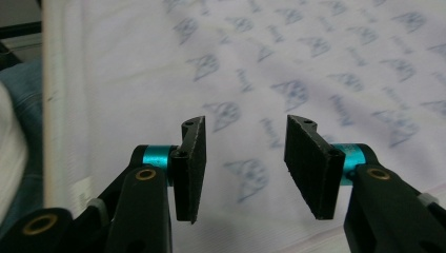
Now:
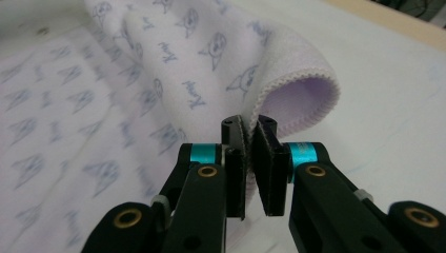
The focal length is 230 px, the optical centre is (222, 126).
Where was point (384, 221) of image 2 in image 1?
on the gripper
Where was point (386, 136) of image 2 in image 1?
out of view
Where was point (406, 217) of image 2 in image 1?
on the gripper
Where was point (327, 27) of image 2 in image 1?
out of view
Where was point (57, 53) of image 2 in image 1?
out of view
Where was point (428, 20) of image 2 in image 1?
out of view
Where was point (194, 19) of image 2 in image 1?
out of view
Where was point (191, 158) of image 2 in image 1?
on the gripper
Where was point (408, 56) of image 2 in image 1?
out of view
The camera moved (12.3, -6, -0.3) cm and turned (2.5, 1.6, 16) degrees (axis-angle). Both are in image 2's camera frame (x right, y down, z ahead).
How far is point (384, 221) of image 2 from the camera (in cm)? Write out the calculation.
Match in image 1: it moves with the camera, so can't triangulate
Depth ~ 5.8 cm
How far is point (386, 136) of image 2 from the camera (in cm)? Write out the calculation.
Match in image 1: out of view, so can't triangulate
Depth ~ 19.1 cm
